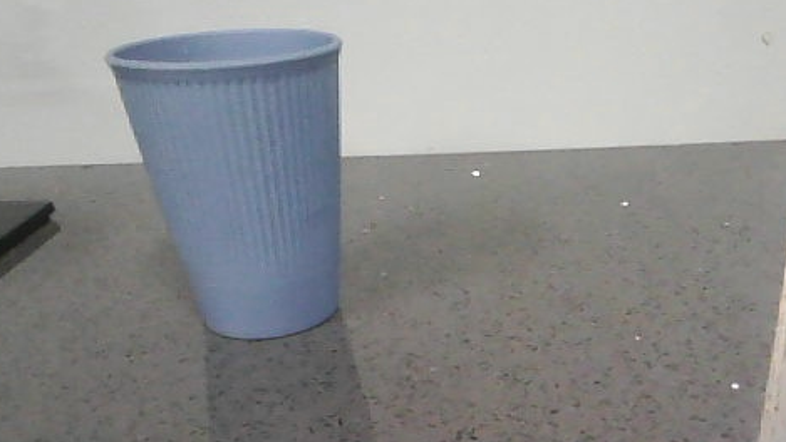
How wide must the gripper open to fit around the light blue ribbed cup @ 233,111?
65 mm
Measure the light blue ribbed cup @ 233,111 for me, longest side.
119 mm
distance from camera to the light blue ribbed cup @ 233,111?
269 mm
